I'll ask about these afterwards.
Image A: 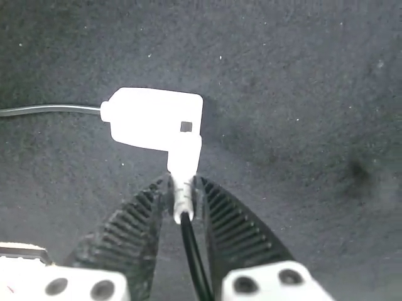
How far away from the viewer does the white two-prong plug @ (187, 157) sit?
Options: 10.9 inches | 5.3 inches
5.3 inches
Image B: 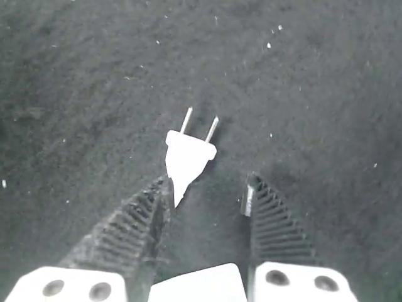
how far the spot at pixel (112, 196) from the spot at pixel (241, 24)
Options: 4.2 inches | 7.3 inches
4.2 inches
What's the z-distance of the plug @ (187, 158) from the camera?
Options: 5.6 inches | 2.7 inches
5.6 inches
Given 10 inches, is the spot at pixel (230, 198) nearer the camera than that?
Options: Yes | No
Yes
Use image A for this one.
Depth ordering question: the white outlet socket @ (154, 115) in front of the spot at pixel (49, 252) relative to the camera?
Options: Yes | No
Yes
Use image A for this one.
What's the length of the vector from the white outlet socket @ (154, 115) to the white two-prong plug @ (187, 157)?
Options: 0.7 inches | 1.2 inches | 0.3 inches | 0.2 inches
1.2 inches
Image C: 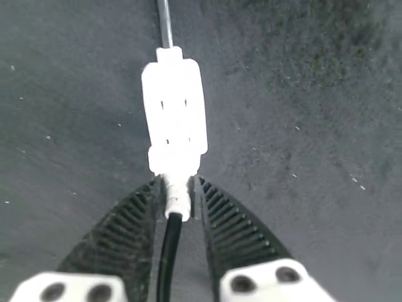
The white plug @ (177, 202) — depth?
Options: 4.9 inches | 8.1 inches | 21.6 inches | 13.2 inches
4.9 inches
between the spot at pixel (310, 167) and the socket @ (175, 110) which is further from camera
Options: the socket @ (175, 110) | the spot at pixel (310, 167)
the spot at pixel (310, 167)
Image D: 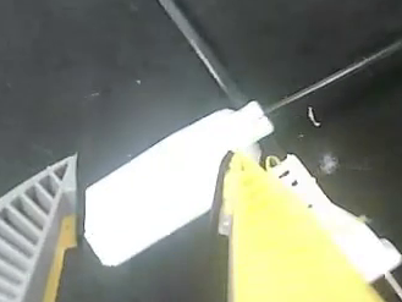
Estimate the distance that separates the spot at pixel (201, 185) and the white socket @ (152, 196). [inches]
0.5 inches
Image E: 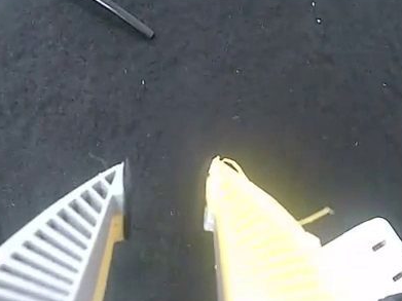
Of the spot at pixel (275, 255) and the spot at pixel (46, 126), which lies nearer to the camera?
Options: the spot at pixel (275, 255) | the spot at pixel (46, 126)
the spot at pixel (275, 255)
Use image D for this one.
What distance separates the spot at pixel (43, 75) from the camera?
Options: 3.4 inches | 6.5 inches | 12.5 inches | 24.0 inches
6.5 inches
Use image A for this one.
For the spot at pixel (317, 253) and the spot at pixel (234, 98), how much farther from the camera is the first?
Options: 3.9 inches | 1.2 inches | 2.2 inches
2.2 inches
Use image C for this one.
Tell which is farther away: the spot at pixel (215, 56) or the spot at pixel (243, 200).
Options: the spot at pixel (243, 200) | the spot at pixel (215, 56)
the spot at pixel (243, 200)
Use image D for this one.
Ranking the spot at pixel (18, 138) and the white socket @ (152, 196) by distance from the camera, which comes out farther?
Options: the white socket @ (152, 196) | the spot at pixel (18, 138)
the spot at pixel (18, 138)
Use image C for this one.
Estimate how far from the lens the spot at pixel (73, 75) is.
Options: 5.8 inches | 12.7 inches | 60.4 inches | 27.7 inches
5.8 inches
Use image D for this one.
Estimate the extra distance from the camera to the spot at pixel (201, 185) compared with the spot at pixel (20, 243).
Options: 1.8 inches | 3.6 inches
1.8 inches
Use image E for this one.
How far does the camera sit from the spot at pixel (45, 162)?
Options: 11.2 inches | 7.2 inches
7.2 inches
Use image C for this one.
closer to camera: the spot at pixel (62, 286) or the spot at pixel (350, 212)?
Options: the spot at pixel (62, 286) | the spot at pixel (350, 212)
the spot at pixel (62, 286)
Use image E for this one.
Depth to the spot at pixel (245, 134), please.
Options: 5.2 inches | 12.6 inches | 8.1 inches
8.1 inches
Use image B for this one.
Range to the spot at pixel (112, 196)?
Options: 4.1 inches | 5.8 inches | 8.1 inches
5.8 inches
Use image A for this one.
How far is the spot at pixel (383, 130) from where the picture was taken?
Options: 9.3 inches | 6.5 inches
6.5 inches
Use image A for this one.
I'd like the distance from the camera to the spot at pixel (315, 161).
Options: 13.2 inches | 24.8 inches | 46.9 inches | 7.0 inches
7.0 inches
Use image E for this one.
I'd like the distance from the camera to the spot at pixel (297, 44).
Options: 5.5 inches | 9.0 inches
9.0 inches
